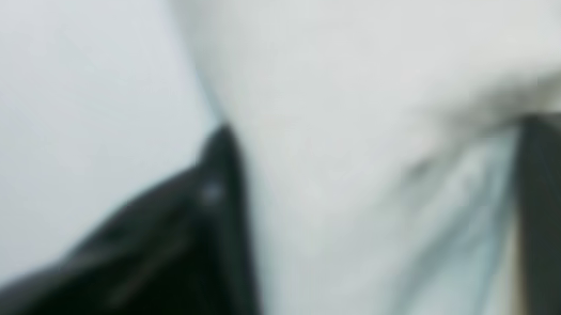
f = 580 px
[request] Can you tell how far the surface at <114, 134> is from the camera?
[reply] Roughly 10.1cm
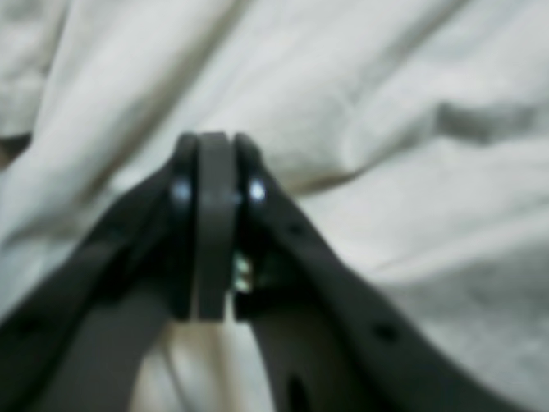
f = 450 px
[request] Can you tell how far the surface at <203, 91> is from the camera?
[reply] Roughly 14.6cm
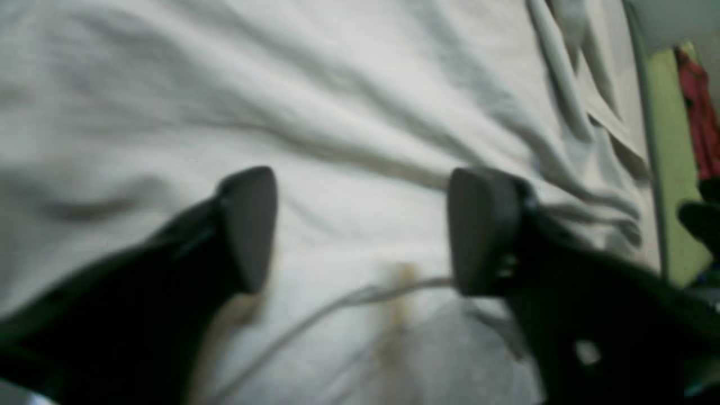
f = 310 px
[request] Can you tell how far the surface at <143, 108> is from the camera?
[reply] Roughly 12.6cm
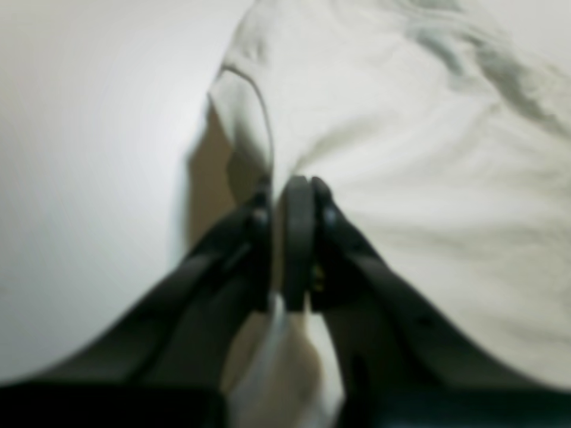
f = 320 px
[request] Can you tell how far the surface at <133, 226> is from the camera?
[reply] Roughly 17.8cm
